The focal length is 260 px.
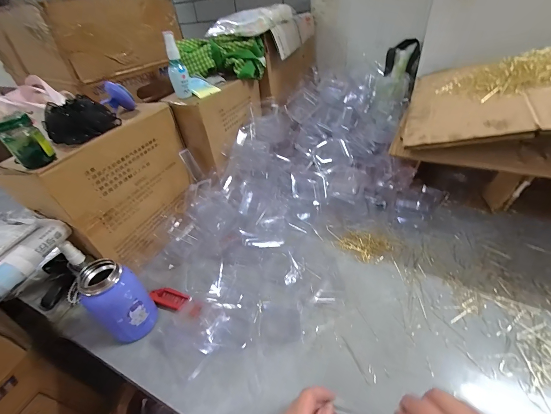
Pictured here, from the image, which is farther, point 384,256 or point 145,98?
point 145,98

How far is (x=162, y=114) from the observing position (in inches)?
21.57

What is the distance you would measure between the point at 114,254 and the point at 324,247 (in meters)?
0.416

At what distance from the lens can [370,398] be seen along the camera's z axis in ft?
1.135

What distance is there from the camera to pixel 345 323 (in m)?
0.427

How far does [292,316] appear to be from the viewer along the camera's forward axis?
17.50 inches

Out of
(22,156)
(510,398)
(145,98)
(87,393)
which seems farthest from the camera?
(145,98)

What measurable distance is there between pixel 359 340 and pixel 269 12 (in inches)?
29.15

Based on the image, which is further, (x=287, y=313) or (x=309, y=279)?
(x=309, y=279)

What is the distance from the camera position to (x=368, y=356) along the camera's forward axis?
386 millimetres

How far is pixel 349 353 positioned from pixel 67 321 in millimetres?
505

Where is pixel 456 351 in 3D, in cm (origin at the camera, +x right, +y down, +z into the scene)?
(26.6, 21.2, 38.1)

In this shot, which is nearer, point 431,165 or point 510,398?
point 510,398

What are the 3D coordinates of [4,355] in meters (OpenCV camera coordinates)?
(-0.441, 0.241, 0.422)

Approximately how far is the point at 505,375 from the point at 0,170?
79.6 cm

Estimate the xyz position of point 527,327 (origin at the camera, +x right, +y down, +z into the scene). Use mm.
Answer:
(387, 185, 398)

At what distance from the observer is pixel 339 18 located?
877 millimetres

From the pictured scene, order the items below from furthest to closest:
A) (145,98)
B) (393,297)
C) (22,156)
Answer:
(145,98) → (393,297) → (22,156)

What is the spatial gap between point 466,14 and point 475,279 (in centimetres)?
63.4

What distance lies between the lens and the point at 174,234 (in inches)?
23.73

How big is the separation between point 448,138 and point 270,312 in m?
0.419

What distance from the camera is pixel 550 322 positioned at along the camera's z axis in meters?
0.400

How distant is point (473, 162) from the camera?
1.476 feet
